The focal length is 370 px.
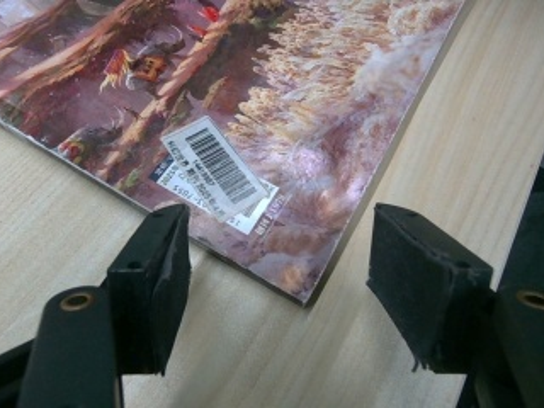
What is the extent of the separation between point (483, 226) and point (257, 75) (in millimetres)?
97

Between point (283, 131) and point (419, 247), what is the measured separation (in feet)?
0.228

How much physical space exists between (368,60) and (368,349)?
4.27 inches

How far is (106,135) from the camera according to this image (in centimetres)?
12.7

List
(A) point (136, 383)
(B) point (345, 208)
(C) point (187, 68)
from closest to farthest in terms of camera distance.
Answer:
(A) point (136, 383) < (B) point (345, 208) < (C) point (187, 68)

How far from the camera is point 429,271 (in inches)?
2.92

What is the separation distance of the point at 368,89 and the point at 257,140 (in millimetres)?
49

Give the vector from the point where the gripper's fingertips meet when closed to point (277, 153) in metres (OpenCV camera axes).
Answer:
(-0.001, -0.025, 0.014)

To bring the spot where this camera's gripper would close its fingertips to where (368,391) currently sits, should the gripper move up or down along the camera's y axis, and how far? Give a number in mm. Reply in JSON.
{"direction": "down", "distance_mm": 45}

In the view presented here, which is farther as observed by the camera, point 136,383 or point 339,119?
point 339,119

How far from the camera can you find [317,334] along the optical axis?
4.31 inches

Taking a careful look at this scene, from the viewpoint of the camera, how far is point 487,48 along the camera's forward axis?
6.52 inches

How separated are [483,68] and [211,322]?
0.150m

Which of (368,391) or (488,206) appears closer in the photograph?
(368,391)

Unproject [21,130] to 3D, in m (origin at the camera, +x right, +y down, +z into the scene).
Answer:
(-0.091, -0.027, 0.128)

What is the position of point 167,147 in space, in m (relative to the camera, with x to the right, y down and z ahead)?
(-0.036, -0.020, 0.126)

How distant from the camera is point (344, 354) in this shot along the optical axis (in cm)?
10.8

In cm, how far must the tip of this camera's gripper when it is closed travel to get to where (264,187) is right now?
1.6

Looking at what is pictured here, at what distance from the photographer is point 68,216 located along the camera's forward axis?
121 millimetres

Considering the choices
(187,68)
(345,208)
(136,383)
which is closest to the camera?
(136,383)

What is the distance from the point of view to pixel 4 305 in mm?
108

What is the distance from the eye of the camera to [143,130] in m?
0.129

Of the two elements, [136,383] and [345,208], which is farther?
[345,208]

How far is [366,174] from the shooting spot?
0.127m

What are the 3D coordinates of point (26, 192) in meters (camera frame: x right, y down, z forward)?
(-0.086, -0.004, 0.124)

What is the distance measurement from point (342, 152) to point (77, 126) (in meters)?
0.095

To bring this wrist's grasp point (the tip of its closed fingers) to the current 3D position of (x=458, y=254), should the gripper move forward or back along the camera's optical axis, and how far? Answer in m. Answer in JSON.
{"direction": "back", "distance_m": 0.041}
